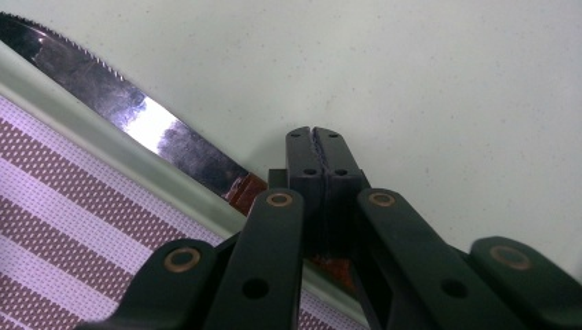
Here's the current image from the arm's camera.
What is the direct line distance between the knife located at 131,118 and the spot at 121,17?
34mm
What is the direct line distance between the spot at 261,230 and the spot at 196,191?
46mm
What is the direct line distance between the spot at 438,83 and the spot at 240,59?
73mm
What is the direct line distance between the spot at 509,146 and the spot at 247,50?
104mm
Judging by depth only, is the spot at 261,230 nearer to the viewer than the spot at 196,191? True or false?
True
